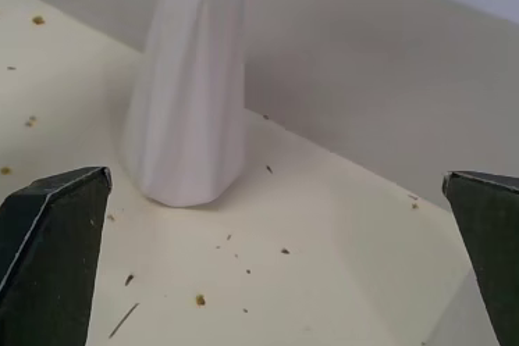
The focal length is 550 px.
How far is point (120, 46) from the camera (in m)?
0.50
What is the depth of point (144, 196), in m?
0.36
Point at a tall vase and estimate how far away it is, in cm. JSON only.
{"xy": [182, 134], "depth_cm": 32.0}
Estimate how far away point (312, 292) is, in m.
0.32
